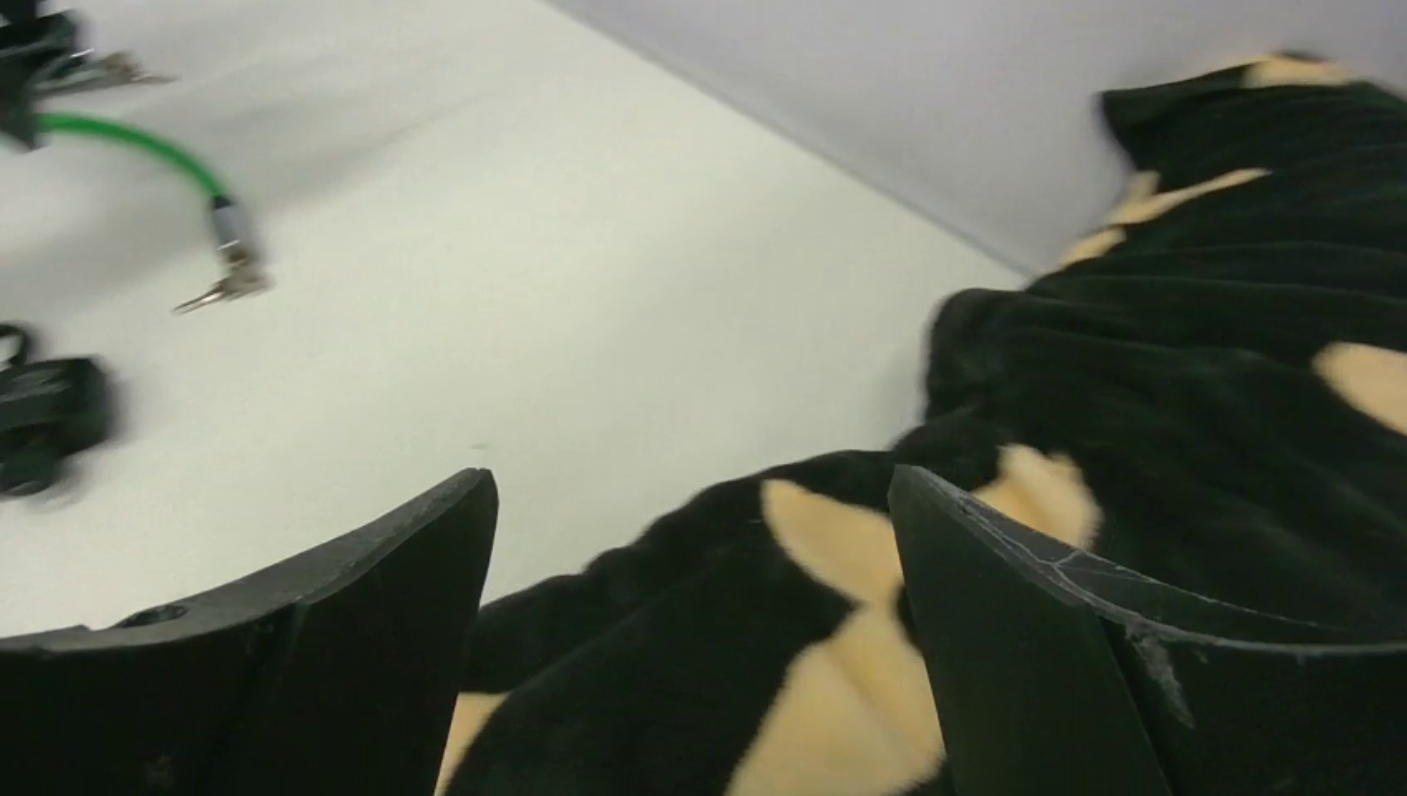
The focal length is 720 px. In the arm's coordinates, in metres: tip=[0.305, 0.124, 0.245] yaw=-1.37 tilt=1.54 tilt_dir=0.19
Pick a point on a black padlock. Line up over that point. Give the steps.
Black padlock: pixel (55, 402)
Spot straight below the gripper: (650, 640)
Error right in the picture ≈ -0.303 m
Error up in the picture ≈ 0.144 m
Picture right, in the arm's axes = (cos(yaw), sin(yaw)) = (cos(-1.37), sin(-1.37)) = (0.199, -0.980)
Picture up, in the arm's axes = (-sin(yaw), cos(yaw)) = (0.980, 0.199)
Move = error right × picture right + error up × picture up = -0.303 × (0.199, -0.980) + 0.144 × (0.980, 0.199) = (0.081, 0.326) m
Target = tip + move = (0.305, 0.124) + (0.081, 0.326) = (0.386, 0.450) m
Length of the move = √(0.081² + 0.326²) = 0.336 m
Already lined up (within 0.02 m)? 0.336 ≥ 0.02, so no
